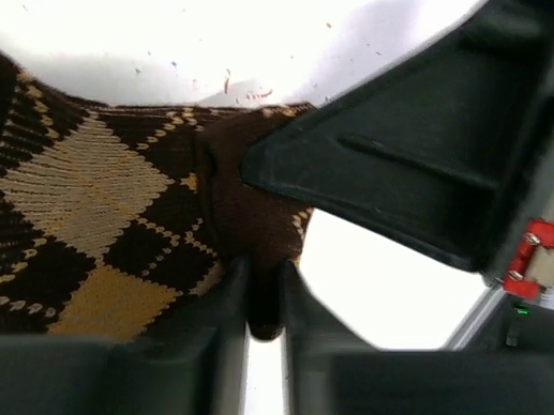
Going by the picture, should the red bracket at pixel column 530, row 247 be shifted right or left to make it less off-centre?

left

If someone said the camera shows the green indicator light at pixel column 521, row 310 on the gripper's left, would you disagree or agree?

disagree

Of the gripper's left or right sides in the wrist camera view, which one has the red bracket at pixel column 530, row 247?

right

Suppose one were moved onto the camera's line of sight to the other, both keeping their distances. Which of the green indicator light at pixel column 521, row 310 or the red bracket at pixel column 530, row 247 would do the blocking?

the red bracket

